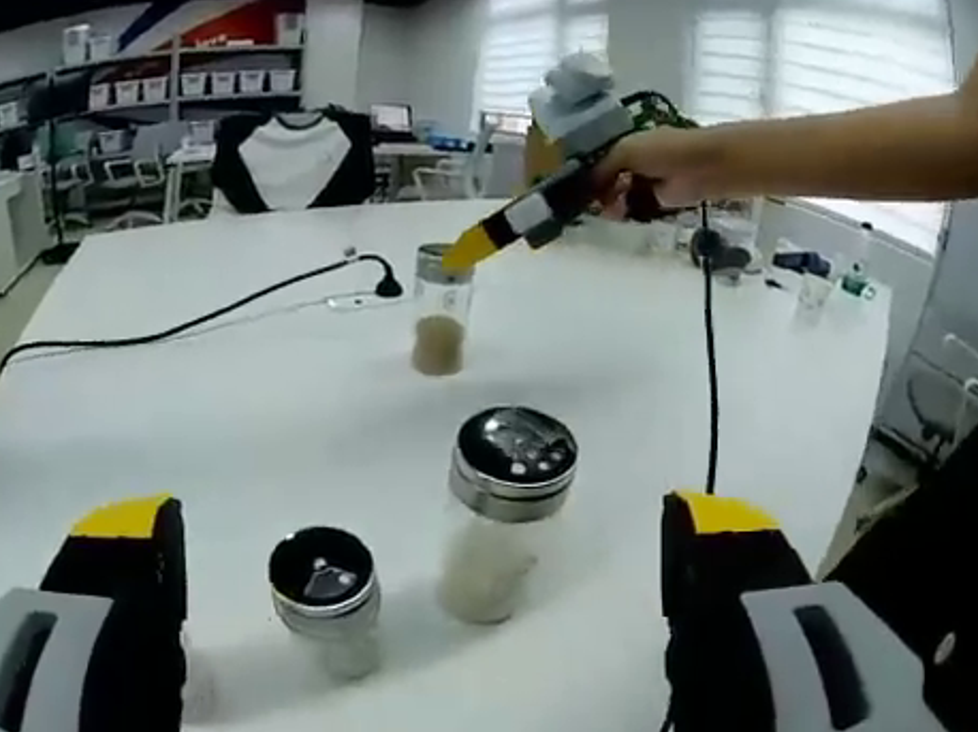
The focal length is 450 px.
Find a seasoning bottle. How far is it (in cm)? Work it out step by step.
Pixel: (443, 293)
Opposite edges: (414, 308), (467, 310)
Size in pixels = √((467 − 414)² + (310 − 308)²) = 53 px
Actual size ≈ 5.1 cm
Depth = focal length × actual size / size in pixels = 450 × 5.1 / 53 = 43.3 cm
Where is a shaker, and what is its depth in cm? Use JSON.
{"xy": [513, 464], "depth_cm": 16.9}
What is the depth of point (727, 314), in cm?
65.4
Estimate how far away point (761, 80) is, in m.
1.701
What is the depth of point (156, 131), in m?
3.421
